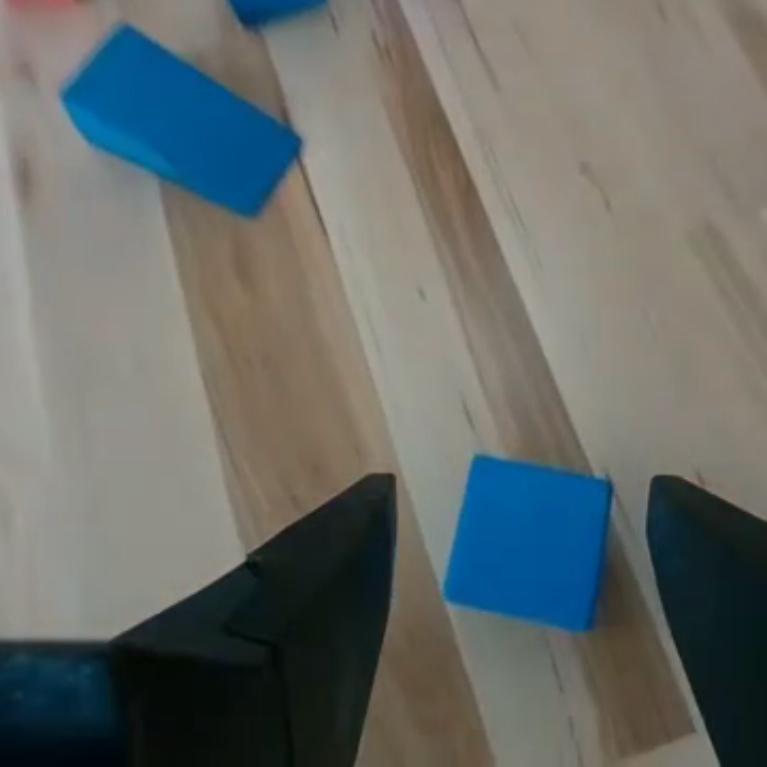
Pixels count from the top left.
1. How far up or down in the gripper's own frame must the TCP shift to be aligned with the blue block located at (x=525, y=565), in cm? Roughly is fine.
3cm down
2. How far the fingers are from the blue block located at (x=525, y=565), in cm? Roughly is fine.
about 4cm
